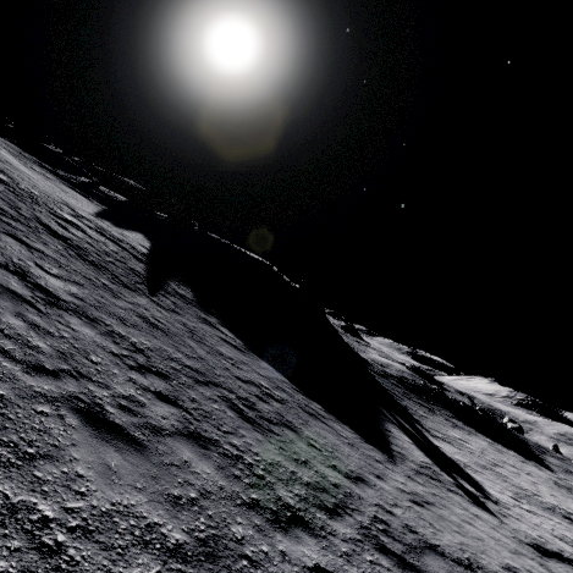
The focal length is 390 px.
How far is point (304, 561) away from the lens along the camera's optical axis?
18.6ft

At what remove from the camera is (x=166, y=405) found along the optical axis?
7475 mm

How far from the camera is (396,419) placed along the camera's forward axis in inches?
869

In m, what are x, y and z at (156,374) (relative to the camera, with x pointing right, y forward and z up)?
(-2.88, 8.47, -1.96)

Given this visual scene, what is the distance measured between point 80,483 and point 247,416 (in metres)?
5.29

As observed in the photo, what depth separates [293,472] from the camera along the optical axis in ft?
26.8

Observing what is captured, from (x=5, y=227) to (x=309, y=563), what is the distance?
11787mm

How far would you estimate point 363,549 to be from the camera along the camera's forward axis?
695 cm

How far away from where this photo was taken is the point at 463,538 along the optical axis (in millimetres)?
10375

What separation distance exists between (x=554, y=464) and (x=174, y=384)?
53.5m

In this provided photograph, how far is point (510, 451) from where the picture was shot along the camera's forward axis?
40.0 m

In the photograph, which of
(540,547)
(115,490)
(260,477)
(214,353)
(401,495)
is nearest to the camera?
(115,490)

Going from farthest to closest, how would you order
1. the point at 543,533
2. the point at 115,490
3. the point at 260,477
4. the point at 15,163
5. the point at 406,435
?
the point at 15,163 → the point at 406,435 → the point at 543,533 → the point at 260,477 → the point at 115,490

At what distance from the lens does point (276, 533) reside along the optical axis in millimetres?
5897

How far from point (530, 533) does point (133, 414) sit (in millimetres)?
15747

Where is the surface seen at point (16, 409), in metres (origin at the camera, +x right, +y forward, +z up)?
(-3.51, 4.88, -1.61)

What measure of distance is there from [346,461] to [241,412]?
139 inches

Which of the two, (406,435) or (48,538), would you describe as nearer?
(48,538)

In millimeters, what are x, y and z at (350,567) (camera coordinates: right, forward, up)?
(991, 6184, -4475)

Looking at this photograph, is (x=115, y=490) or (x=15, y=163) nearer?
(x=115, y=490)

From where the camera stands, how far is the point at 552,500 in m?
24.6

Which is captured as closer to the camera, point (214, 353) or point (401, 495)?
point (401, 495)

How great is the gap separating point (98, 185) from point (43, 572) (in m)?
40.1
